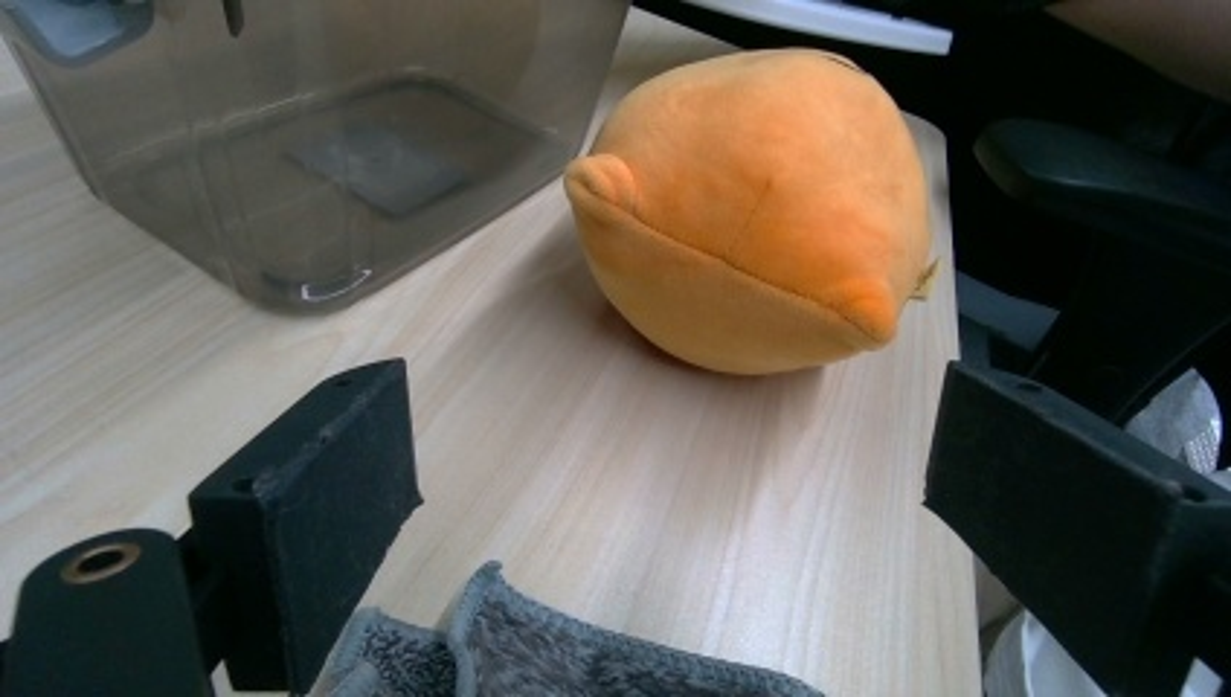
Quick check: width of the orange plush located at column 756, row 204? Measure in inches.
4.7
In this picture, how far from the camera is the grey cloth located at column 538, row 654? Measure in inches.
6.0
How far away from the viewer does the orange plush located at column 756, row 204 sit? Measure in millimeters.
186
